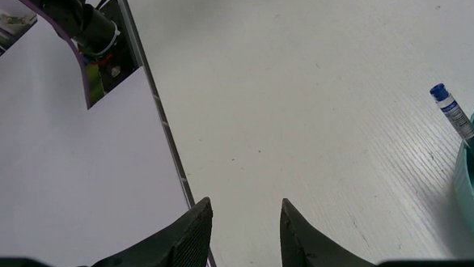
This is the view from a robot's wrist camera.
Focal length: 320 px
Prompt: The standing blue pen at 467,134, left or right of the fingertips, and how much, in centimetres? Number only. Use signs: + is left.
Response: -13.2

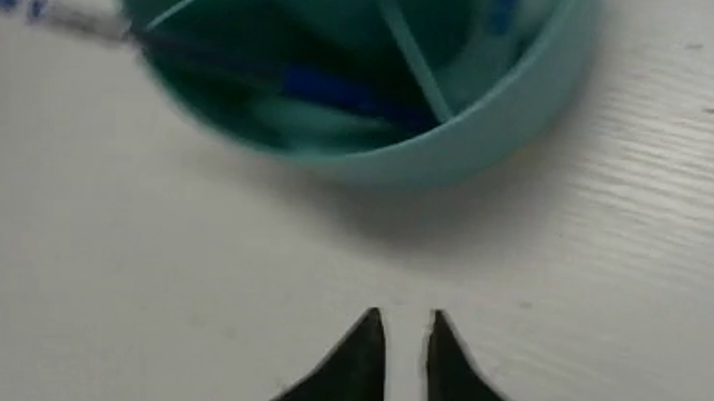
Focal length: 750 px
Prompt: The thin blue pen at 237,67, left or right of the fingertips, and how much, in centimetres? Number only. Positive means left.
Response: 5.6

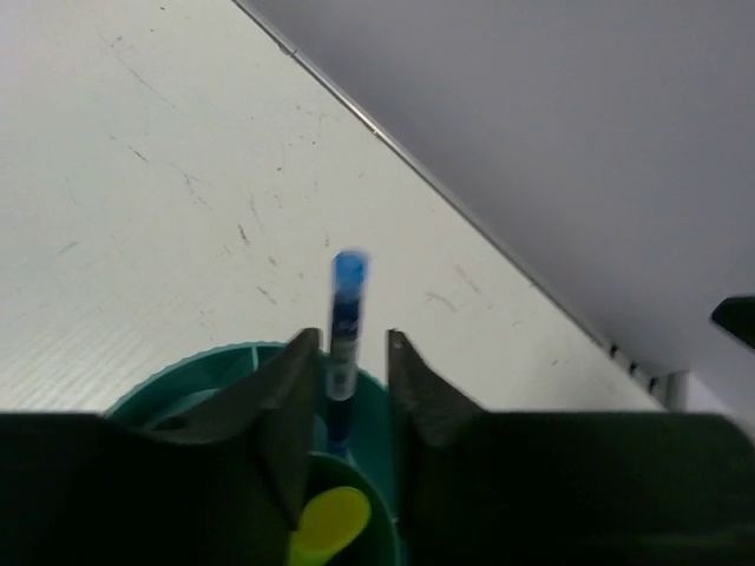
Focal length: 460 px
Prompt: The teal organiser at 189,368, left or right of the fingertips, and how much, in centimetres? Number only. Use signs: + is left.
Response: 6.1

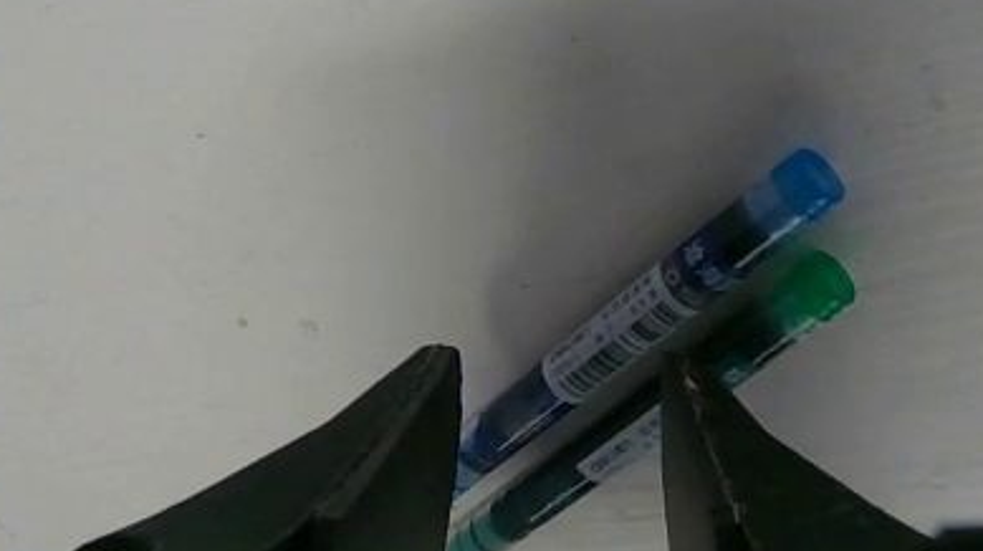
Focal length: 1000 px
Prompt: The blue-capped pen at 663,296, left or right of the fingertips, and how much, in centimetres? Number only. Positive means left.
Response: -1.6

